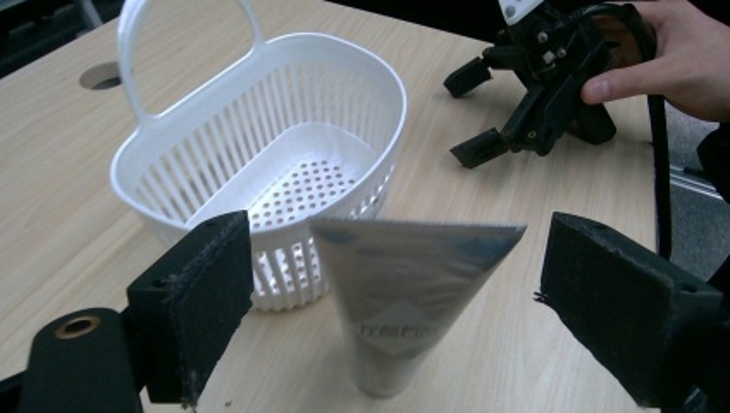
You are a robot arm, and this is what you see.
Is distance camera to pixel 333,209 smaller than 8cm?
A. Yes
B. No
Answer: B
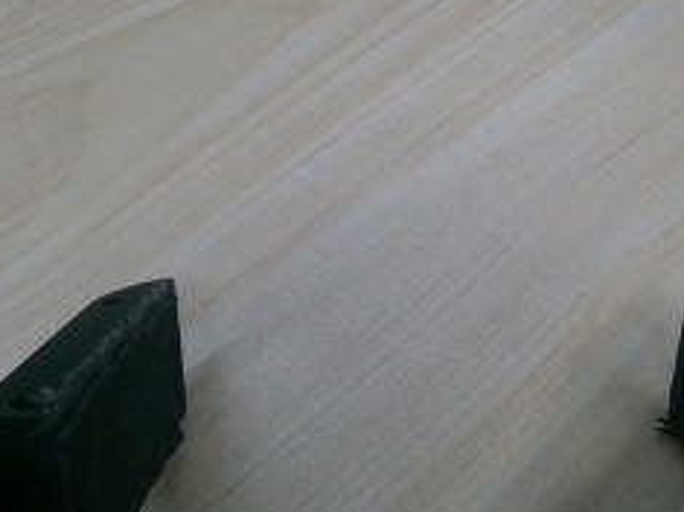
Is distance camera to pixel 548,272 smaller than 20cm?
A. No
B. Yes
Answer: B
